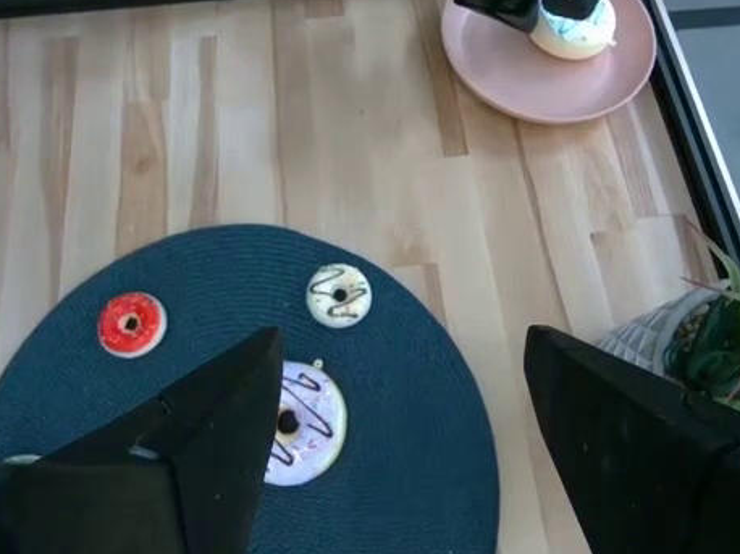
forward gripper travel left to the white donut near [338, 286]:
27.7 cm
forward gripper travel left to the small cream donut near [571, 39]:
40.5 cm
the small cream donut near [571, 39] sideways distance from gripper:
17.0 cm to the right
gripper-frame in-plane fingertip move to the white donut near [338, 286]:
3.1 cm to the left, 10.2 cm down
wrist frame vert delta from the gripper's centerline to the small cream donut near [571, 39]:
8.0 cm up
